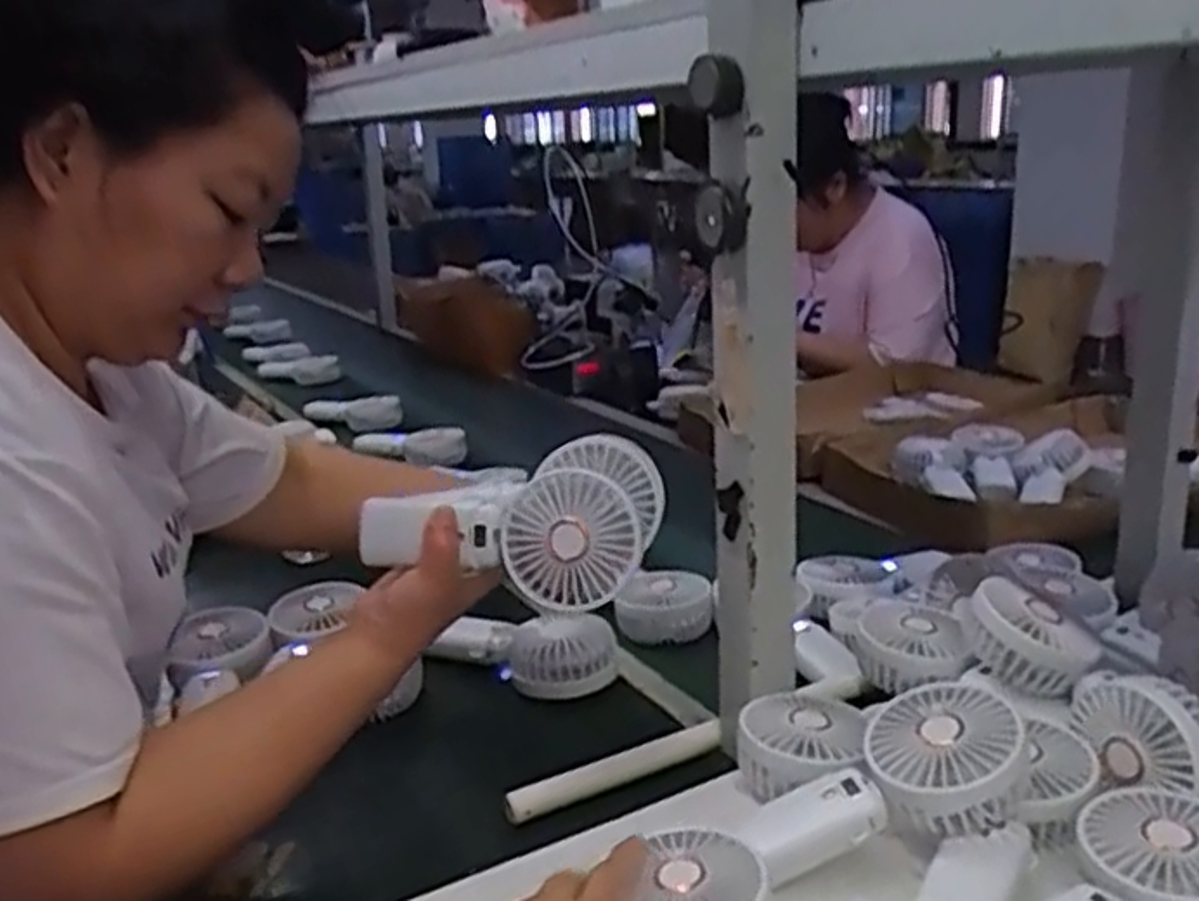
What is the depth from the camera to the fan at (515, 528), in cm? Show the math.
Edges: (358, 539), (644, 539)
Real size across the line of sight ≈ 18.2 cm
Apparent size = 644 - 358 = 286 px
Focal length ≈ 1080 px
Depth = focal length · real size / apparent size = 1080 · 18.2 / 286 = 68.7 cm
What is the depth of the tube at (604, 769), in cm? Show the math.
Edges: (505, 811), (721, 730)
Real size across the line of sight ≈ 15.6 cm
Apparent size = √((721 - 505)² + (811 - 730)²) = 231 px
Depth = focal length · real size / apparent size = 1080 · 15.6 / 231 = 72.9 cm
